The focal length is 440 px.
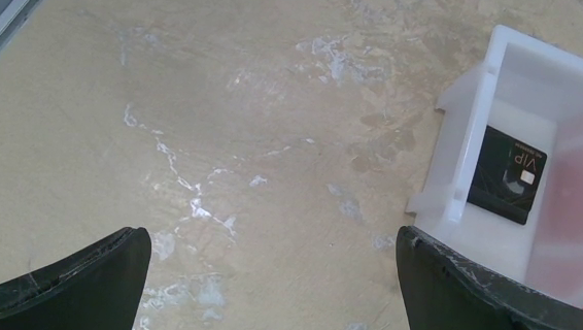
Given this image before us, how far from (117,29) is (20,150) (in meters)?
0.116

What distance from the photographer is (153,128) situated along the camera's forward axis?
335mm

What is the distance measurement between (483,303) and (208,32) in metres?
0.319

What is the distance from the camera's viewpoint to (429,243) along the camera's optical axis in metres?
0.121

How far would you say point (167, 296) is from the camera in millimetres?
315

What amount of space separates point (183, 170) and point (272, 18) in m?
0.144

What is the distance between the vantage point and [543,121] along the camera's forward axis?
0.372 metres

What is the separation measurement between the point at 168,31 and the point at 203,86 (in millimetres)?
53

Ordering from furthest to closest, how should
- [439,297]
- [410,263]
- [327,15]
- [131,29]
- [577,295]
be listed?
[327,15], [131,29], [577,295], [410,263], [439,297]

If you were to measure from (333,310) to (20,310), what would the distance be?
0.274 metres

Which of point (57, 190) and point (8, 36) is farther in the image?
point (8, 36)

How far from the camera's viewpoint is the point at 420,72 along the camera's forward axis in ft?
1.215

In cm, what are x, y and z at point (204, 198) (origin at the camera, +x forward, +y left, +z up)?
(33.0, 6.5, -2.5)

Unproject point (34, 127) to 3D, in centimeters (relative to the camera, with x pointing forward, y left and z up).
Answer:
(32.5, 18.9, 2.8)

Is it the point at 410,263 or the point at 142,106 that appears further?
the point at 142,106

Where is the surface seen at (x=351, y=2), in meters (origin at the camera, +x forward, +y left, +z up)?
(0.374, -0.051, 0.138)

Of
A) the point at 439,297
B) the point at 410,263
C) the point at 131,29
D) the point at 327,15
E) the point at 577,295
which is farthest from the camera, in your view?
the point at 327,15

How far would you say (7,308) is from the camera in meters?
0.079

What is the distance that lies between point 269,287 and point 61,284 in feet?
0.797

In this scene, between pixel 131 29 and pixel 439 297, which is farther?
pixel 131 29

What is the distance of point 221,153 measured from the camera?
338 mm

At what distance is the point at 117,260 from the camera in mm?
121

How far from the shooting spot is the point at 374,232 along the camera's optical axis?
1.121 ft
